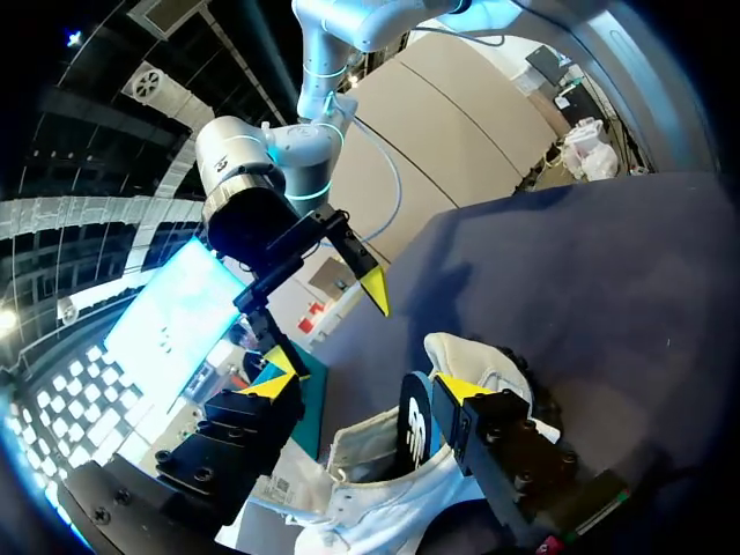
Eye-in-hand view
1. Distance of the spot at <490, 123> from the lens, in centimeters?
181.1 cm
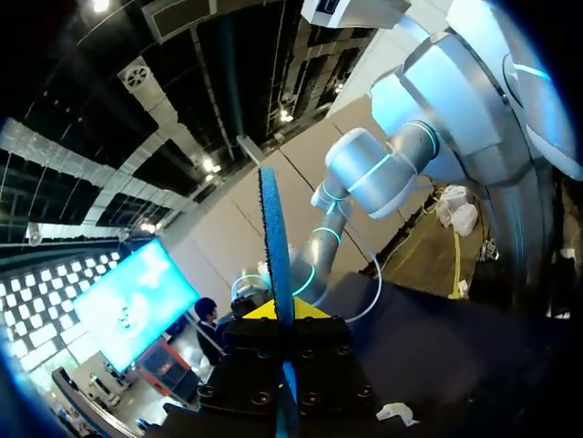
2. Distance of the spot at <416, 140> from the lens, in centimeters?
35.6 cm
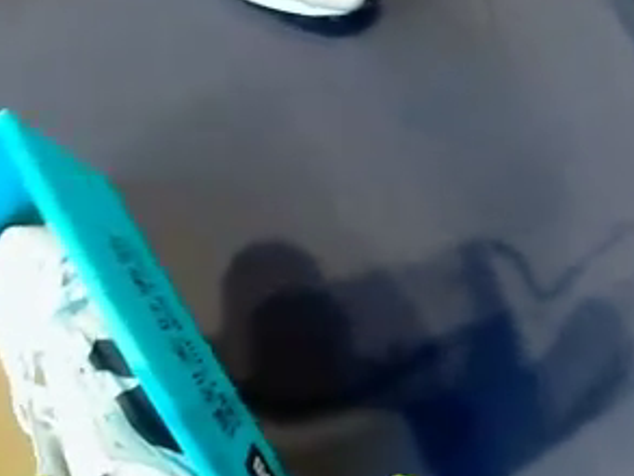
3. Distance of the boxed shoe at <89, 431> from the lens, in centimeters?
20.7 cm
